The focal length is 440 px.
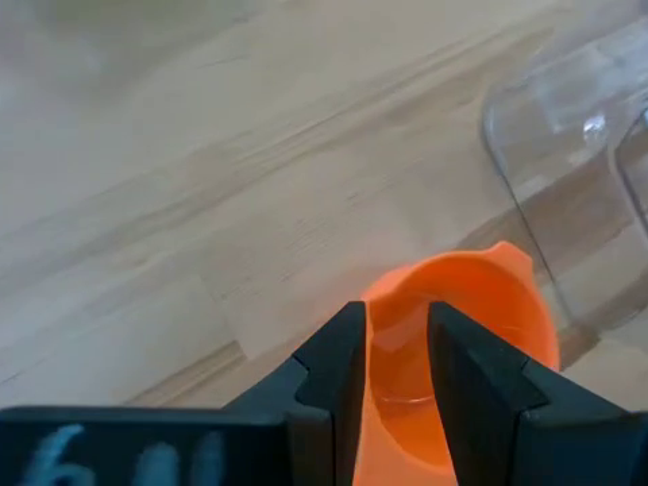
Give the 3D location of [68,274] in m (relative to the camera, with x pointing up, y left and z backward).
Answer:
(-0.012, 0.097, -0.174)

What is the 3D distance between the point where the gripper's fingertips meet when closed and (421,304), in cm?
7.5

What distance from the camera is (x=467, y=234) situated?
0.689 ft

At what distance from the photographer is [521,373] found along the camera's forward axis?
6.7 centimetres

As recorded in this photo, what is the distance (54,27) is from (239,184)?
3.60 inches

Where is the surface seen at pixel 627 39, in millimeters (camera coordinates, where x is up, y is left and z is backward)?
(120, -178, -241)

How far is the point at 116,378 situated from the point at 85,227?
0.195 ft

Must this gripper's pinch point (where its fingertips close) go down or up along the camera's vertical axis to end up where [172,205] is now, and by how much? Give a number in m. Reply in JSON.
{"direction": "up", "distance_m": 0.035}

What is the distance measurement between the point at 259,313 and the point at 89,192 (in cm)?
8.1

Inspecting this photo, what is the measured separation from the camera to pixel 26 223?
17.2cm

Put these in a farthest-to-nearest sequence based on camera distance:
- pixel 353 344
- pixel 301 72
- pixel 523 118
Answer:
pixel 523 118 → pixel 301 72 → pixel 353 344

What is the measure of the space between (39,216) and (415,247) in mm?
153

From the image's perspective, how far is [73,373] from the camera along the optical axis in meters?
0.172

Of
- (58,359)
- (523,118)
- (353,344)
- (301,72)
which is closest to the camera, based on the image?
(353,344)

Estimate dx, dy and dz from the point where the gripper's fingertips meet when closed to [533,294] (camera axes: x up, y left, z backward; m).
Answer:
(0.001, -0.058, -0.048)

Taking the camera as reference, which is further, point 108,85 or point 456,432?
point 108,85

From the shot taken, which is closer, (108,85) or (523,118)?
(108,85)

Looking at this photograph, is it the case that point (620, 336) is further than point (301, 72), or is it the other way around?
point (620, 336)

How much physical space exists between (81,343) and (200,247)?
5.6 centimetres

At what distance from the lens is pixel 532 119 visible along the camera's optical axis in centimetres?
22.3

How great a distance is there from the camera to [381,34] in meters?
0.208

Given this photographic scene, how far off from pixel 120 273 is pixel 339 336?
0.126 m

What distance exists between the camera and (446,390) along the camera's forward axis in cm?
8.6

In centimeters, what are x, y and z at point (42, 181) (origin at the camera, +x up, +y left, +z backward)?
(2.3, 10.6, -17.5)

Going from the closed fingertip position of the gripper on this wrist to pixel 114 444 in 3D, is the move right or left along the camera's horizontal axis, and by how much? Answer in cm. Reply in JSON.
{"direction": "left", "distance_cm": 3.7}

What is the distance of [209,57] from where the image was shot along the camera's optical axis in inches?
7.51

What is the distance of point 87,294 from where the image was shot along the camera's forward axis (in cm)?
17.5
